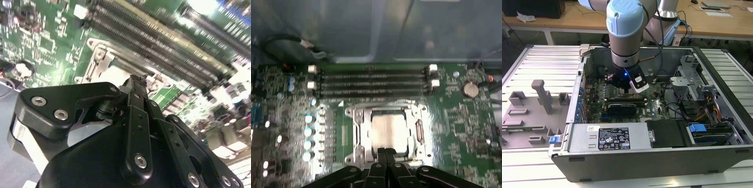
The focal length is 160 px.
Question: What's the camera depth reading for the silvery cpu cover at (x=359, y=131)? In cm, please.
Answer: 18.0 centimetres

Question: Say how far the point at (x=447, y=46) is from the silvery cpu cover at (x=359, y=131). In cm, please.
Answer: 14.1 centimetres

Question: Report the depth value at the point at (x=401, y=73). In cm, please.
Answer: 20.4 centimetres

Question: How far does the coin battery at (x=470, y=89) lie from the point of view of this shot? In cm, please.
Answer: 20.2 centimetres

